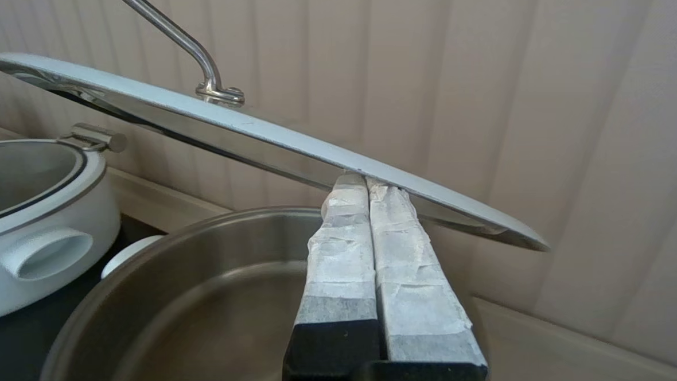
Compare the depth of the point at (x=618, y=201) and the point at (x=51, y=323). Which is farther? The point at (x=51, y=323)
Report the depth value at the point at (x=575, y=262). Spell it out. Three hundred seventy-nine millimetres
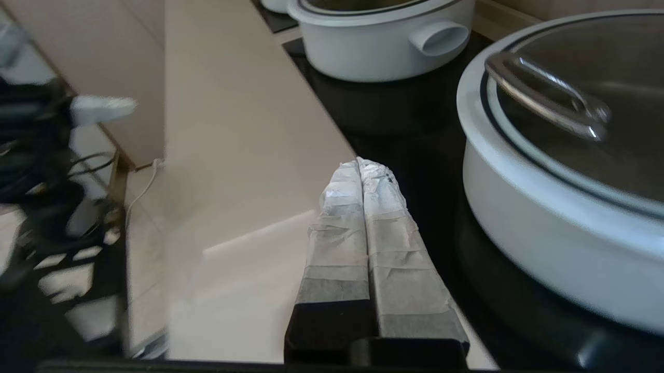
Compare the depth of the point at (x=450, y=37) and the point at (x=642, y=352). Which is farther? The point at (x=450, y=37)
Report the depth value at the point at (x=256, y=210). Spell it out. Four hundred twenty-eight millimetres
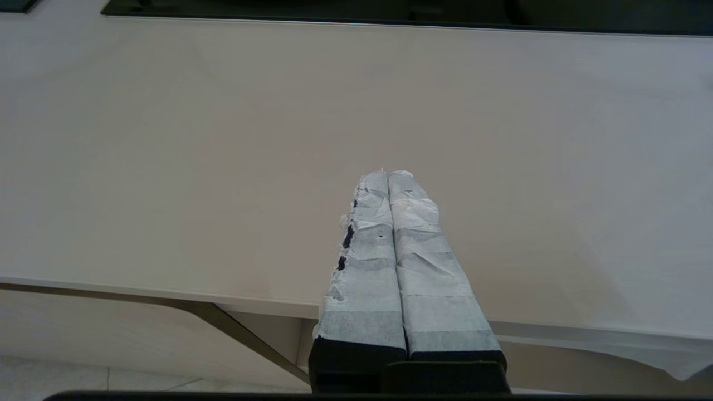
Compare the depth of the point at (x=635, y=255) and the point at (x=366, y=21). Which is farther? The point at (x=366, y=21)
Report the depth value at the point at (x=235, y=114). Spell it out. Three hundred one millimetres
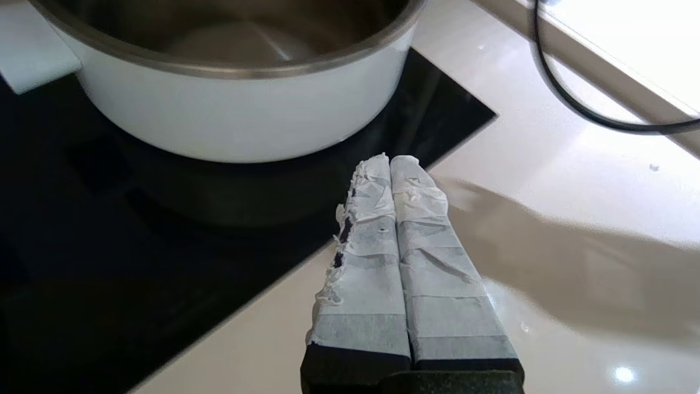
Compare the depth of the point at (x=514, y=119) and the point at (x=192, y=277). Which is farther? The point at (x=514, y=119)
Report the depth value at the point at (x=645, y=232). Spell it out. Three hundred seventy-one millimetres
